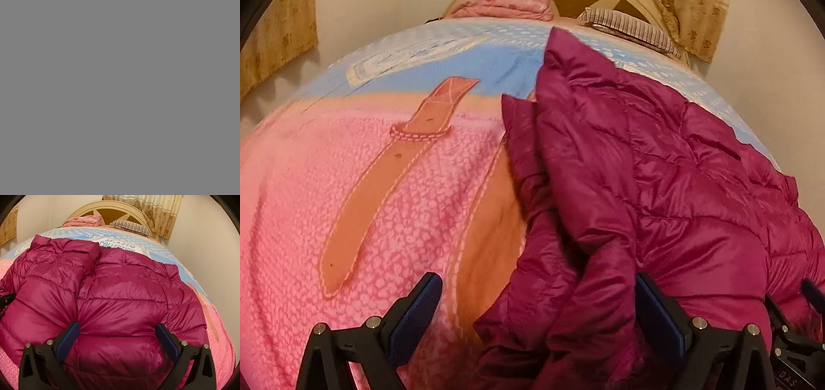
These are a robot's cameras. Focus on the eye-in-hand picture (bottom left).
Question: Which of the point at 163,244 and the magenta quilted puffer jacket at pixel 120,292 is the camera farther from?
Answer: the point at 163,244

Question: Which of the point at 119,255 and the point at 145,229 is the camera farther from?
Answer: the point at 145,229

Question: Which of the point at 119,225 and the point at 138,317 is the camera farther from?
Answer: the point at 119,225

